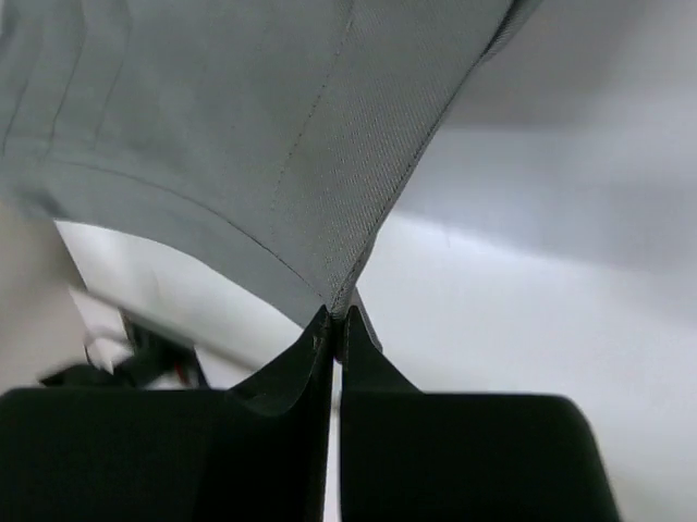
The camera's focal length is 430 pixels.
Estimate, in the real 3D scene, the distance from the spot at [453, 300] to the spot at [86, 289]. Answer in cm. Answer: 72.6 cm
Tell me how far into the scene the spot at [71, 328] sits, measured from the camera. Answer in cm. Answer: 78.6 cm
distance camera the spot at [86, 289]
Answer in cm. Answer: 75.8 cm
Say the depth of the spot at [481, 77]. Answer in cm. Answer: 20.8 cm
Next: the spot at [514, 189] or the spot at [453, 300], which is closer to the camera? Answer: the spot at [514, 189]
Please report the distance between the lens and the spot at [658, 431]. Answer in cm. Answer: 24.0 cm
